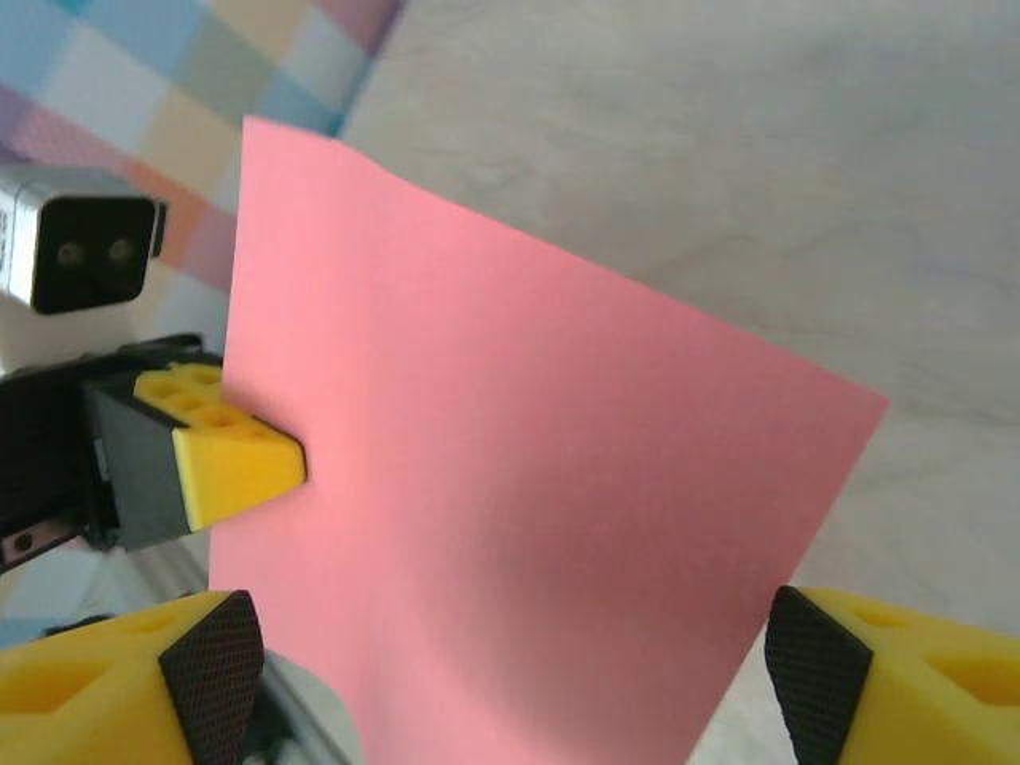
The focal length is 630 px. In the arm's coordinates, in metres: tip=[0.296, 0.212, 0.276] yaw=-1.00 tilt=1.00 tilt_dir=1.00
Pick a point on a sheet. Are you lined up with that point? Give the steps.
Sheet: pixel (526, 509)
Spot straight below the gripper: (642, 629)
Error right in the picture ≈ -0.021 m
Error up in the picture ≈ 0.027 m
Picture right, in the arm's axes = (cos(yaw), sin(yaw)) = (cos(-1.00), sin(-1.00)) = (0.540, -0.841)
Picture up, in the arm's axes = (-sin(yaw), cos(yaw)) = (0.841, 0.540)
Move = error right * picture right + error up * picture up = -0.021 * (0.540, -0.841) + 0.027 * (0.841, 0.540) = (0.011, 0.032) m
New position = tip + move = (0.296, 0.212) + (0.011, 0.032) = (0.307, 0.244) m
Distance to move = sqrt(0.011^2 + 0.032^2) = 0.034 m
Lined up (within 0.02 m)? 0.034 >= 0.02, so no
